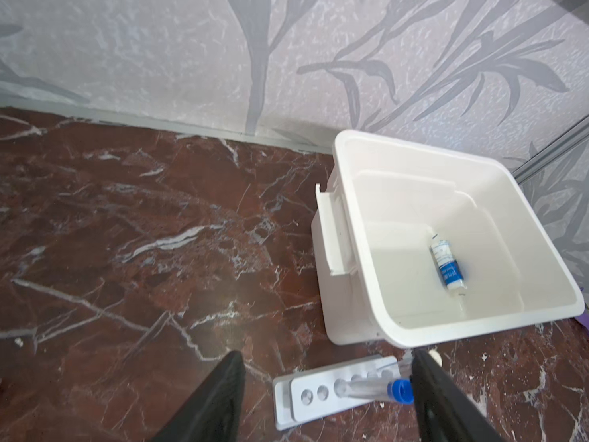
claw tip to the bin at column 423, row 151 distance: 0.345 m
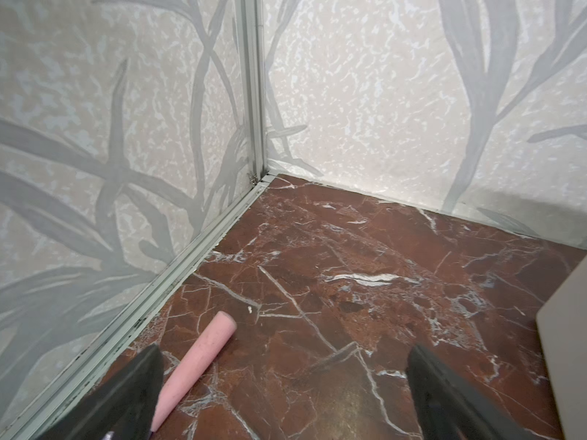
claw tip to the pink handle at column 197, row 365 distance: 0.176 m
